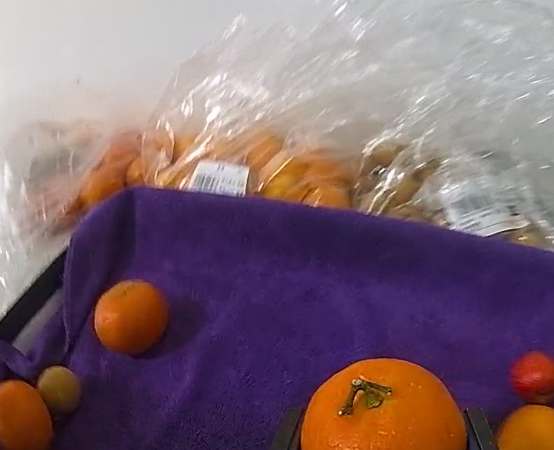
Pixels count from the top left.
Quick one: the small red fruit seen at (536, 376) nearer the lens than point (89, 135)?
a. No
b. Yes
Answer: b
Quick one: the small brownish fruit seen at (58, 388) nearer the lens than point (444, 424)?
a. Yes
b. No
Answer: b
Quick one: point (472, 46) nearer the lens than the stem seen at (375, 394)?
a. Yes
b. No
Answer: b
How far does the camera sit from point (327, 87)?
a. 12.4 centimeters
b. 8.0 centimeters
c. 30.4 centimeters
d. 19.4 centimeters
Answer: c
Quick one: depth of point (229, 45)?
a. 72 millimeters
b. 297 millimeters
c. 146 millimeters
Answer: b
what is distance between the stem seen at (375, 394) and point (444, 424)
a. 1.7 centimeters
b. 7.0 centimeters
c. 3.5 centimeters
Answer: a
